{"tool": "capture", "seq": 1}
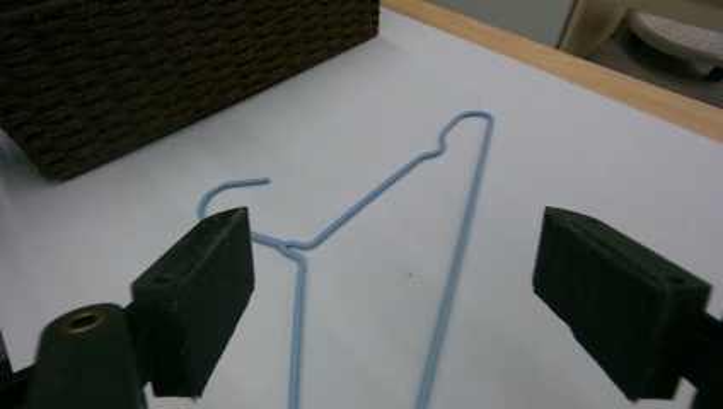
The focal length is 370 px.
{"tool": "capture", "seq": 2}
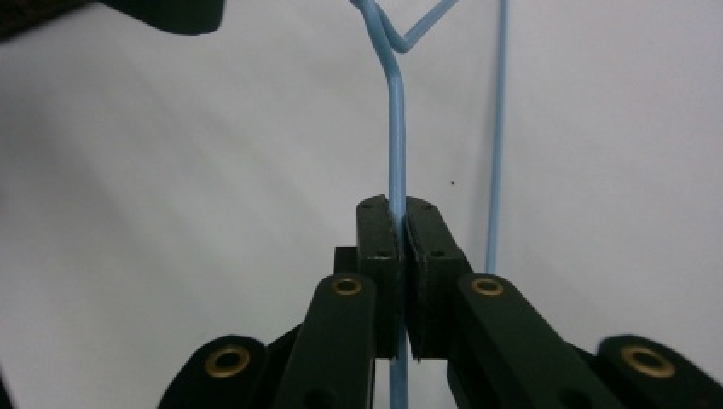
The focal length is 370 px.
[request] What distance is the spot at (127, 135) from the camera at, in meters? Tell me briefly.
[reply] 0.206 meters or so.
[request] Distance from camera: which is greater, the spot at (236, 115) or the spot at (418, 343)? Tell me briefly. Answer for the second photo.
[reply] The farther one is the spot at (236, 115).
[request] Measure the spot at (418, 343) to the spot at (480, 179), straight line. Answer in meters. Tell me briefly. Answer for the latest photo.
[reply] Somewhere around 0.133 meters.
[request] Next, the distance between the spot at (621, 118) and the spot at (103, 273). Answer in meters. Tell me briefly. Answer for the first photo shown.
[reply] Roughly 0.443 meters in a straight line.
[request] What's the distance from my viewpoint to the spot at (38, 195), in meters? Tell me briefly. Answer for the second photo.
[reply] Maybe 0.190 meters.
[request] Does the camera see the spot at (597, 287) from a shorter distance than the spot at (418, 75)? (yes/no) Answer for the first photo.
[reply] Yes.
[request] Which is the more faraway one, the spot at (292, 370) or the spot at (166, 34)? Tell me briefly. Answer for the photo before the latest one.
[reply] The spot at (166, 34) is deeper.
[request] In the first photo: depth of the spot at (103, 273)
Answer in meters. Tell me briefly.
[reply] Roughly 0.250 meters.
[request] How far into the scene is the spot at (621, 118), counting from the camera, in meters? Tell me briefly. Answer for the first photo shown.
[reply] That's 0.339 meters.
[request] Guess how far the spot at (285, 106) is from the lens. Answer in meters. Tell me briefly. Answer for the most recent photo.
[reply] 0.214 meters, roughly.
